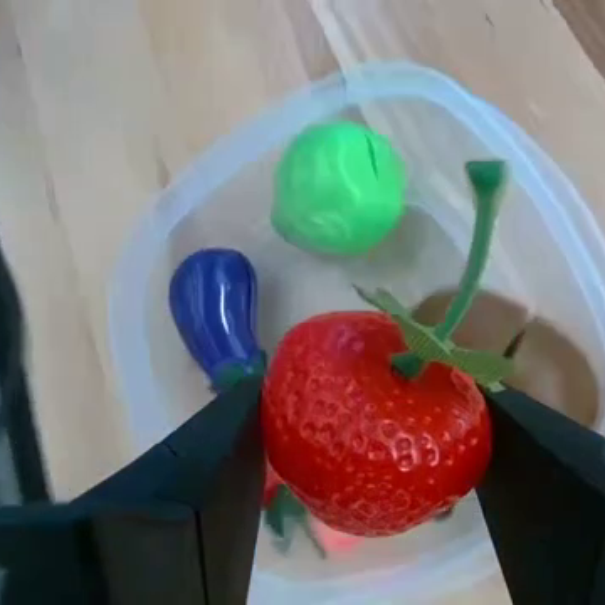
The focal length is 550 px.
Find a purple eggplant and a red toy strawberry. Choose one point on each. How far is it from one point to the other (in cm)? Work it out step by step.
Purple eggplant: pixel (214, 303), depth ≈ 21.4 cm
Red toy strawberry: pixel (372, 412), depth ≈ 8.0 cm
Offset in the image plane ≈ 5.2 cm
Depth offset = 21.4 − 8.0 = 13.4 cm
Straight-line distance = √(offset in the image plane² + depth offset²) = √(5.2² + 13.4²) = 14.4 cm
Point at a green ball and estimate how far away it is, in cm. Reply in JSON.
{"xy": [341, 185], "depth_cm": 19.1}
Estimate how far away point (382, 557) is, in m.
0.214
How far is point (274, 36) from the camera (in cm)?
26.8
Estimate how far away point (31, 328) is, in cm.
30.4
